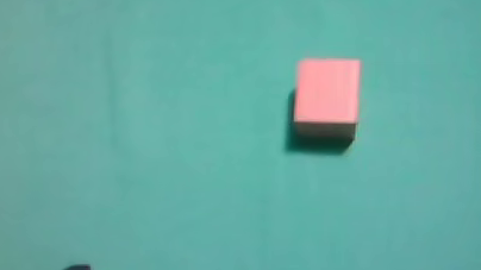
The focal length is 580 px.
1. What's the depth to the cube at [326, 108]?
Options: 4.7 cm | 15.4 cm | 27.9 cm | 8.5 cm
27.9 cm
2. Hey, how wide's the cube at [326, 108]?
Options: 11.1 cm | 7.2 cm | 4.6 cm | 3.0 cm
3.0 cm
